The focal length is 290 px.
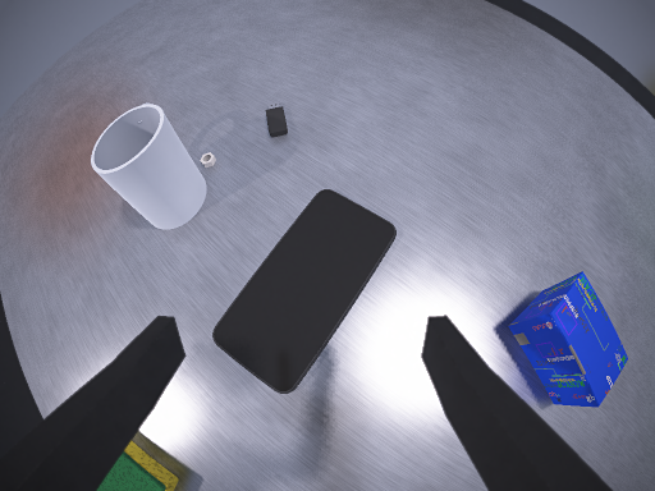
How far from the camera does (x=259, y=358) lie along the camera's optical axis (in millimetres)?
186

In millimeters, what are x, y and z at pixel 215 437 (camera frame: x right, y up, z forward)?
(-81, -140, 170)

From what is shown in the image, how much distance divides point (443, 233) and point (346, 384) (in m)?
0.140

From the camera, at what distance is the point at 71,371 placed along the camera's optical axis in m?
0.184

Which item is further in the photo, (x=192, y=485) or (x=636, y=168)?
(x=636, y=168)

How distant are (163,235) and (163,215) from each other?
28mm

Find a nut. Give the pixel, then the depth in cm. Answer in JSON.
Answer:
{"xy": [209, 157], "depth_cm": 26.3}

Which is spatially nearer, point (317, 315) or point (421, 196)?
point (317, 315)

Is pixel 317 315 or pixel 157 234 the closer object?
pixel 317 315

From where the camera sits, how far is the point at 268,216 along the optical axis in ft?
0.778

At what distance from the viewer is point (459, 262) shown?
0.217 meters

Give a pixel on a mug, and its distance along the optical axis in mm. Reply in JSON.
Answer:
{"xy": [151, 173], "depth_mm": 175}

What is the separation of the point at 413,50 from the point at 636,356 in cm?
47.3

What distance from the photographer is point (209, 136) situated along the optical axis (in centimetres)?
27.8

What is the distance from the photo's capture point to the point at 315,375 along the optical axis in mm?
189

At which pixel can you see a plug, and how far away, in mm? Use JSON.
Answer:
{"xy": [276, 120], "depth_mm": 271}

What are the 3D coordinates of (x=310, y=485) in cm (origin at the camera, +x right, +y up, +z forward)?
(-1.2, -16.8, 15.6)

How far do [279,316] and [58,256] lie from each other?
274 mm

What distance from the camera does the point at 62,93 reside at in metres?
0.379

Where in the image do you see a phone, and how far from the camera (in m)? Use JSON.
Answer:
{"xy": [303, 290], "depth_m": 0.204}

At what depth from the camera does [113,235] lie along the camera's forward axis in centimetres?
23.7

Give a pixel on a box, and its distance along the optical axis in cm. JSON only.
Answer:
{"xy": [571, 343], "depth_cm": 13.5}
